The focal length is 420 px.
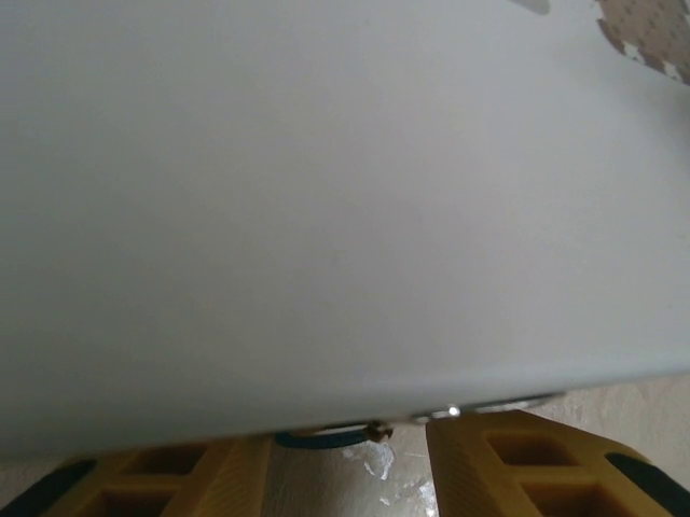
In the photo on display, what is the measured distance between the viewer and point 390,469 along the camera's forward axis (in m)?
0.11

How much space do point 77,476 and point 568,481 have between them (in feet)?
0.24

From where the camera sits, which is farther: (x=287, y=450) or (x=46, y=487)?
(x=287, y=450)

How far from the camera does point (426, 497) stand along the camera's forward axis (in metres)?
0.12

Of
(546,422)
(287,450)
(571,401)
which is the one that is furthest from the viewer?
(571,401)

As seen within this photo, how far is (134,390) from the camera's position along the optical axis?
51 millimetres

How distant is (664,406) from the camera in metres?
0.17

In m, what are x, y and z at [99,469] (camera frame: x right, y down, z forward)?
(-0.037, 0.032, 0.064)

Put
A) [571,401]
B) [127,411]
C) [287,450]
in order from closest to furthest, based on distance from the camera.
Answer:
[127,411] < [287,450] < [571,401]

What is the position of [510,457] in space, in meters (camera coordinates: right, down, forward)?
(0.029, 0.034, 0.072)

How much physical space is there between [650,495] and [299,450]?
7.2 cm

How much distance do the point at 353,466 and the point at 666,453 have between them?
13.8 cm

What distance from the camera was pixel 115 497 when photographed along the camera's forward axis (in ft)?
0.20

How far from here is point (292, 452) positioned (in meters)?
0.10

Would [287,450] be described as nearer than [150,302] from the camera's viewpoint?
No

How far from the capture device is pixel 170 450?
0.227 feet

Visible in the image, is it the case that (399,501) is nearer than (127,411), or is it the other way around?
(127,411)

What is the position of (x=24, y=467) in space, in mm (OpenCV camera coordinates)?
(-60, 40, 80)

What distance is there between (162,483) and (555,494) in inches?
2.27

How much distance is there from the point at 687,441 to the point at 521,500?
0.556 feet

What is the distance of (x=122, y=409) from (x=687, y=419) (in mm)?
220

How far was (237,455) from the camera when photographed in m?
0.07

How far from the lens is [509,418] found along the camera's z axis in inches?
2.94
